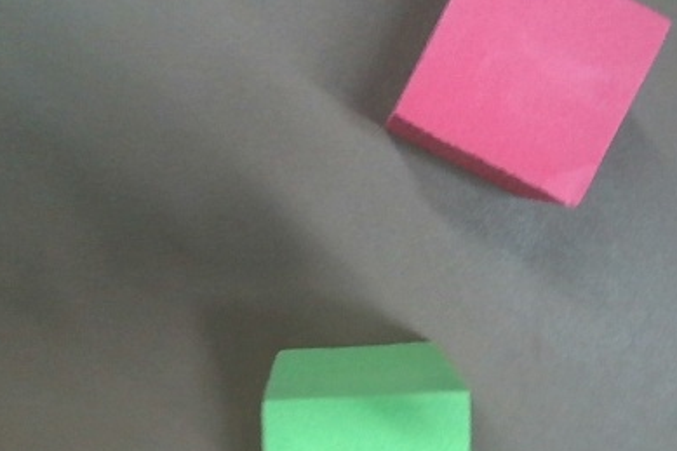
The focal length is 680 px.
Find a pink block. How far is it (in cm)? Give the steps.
Location: (538, 58)
Opposite edges: (437, 25), (622, 120)
Size in the image = √((622 - 437)² + (120 - 25)²) = 208 px
Actual size ≈ 5.9 cm
Distance = focal length × actual size / size in the image = 680 × 5.9 / 208 = 19.3 cm
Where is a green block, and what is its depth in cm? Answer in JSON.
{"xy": [364, 424], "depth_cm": 19.8}
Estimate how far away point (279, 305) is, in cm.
25.2
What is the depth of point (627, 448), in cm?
26.4
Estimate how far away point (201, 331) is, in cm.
25.2
